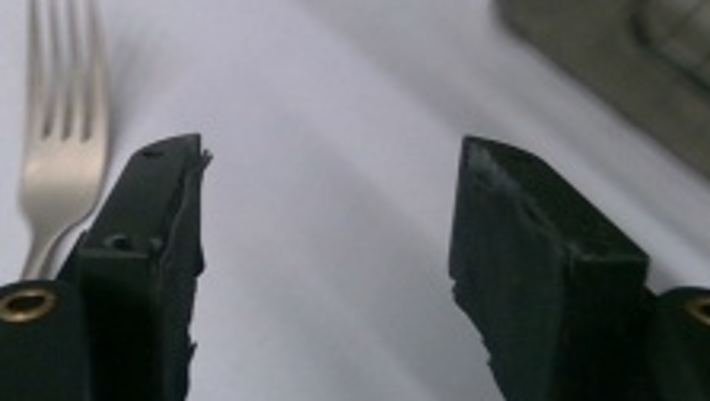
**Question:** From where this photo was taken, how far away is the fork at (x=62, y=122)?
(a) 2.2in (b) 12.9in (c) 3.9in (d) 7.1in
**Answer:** d

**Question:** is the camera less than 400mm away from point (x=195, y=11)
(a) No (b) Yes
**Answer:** b

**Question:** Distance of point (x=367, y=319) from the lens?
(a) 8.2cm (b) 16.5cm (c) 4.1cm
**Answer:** b

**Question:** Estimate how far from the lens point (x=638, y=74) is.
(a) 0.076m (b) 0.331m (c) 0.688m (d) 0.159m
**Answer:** d

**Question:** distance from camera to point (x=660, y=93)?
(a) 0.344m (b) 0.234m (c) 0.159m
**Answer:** c

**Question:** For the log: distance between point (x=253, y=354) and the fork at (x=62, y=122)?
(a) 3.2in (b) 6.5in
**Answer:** a

